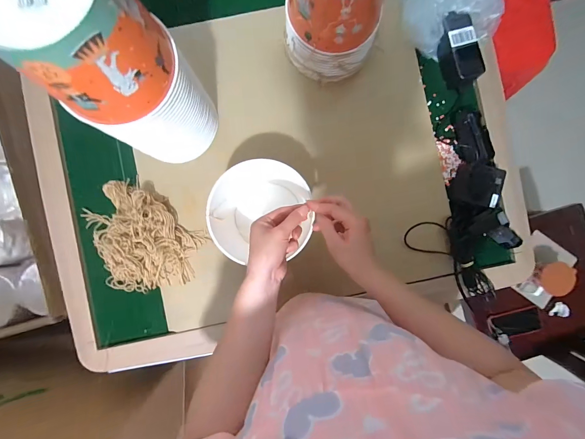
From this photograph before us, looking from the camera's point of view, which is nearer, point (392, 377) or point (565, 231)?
point (392, 377)

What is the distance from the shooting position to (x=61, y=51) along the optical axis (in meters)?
0.25

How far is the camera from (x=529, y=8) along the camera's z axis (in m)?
0.76

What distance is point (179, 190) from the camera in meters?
0.58

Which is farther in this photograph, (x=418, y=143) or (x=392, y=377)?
(x=418, y=143)

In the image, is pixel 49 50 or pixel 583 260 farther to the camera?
pixel 583 260

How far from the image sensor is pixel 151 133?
472 mm

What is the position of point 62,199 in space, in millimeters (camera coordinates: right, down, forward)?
(-454, -40, 573)

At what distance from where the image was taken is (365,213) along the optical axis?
618 mm

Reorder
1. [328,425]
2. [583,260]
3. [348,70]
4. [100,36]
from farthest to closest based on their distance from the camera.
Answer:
[583,260] > [348,70] > [100,36] > [328,425]

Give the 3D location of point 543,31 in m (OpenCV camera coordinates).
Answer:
(0.678, -0.509, 0.764)

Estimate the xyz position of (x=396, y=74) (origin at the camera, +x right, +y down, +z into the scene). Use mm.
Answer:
(209, -290, 570)

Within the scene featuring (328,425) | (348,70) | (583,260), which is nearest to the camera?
(328,425)

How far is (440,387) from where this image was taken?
0.24 m

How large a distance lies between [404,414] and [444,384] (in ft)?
0.17

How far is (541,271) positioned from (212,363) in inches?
37.96

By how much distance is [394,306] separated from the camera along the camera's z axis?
37.5 centimetres

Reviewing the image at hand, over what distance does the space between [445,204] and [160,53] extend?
0.55 meters

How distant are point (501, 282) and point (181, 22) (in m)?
0.88

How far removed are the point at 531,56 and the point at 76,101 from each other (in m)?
1.10

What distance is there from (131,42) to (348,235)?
1.051 feet

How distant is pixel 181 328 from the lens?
0.58m

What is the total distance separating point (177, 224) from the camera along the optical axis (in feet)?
1.84
